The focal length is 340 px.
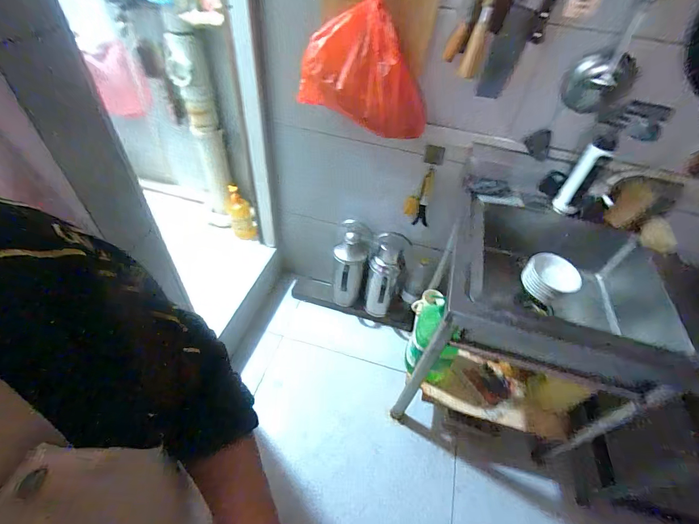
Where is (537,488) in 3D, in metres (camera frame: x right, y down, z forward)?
(0.651, 0.787, 1.173)

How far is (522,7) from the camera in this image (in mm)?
819

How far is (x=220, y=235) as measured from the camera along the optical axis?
5.798ft

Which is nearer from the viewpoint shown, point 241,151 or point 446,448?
point 446,448

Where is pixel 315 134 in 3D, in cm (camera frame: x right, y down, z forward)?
(-12.2, -46.0, 122.1)

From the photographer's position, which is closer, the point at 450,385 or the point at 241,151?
the point at 450,385

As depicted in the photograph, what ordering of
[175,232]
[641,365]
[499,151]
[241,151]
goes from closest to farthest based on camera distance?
[641,365]
[499,151]
[241,151]
[175,232]

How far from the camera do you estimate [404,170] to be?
4.035 feet

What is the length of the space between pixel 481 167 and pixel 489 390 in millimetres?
810

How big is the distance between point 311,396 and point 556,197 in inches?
47.93

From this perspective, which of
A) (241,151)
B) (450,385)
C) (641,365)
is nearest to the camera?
(641,365)

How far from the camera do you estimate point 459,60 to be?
884 mm

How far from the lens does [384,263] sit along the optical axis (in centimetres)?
141.2

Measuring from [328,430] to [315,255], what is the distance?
0.767 m

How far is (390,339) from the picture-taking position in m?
1.567

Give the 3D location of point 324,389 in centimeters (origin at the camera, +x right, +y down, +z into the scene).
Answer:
(-10.9, 56.7, 149.8)

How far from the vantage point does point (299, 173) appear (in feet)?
4.599

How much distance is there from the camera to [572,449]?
1.171 m

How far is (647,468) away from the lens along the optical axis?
3.470 feet

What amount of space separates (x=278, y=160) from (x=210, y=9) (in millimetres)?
523

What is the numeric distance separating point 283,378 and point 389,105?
1.202 meters

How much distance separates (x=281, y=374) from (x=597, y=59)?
153.9 cm
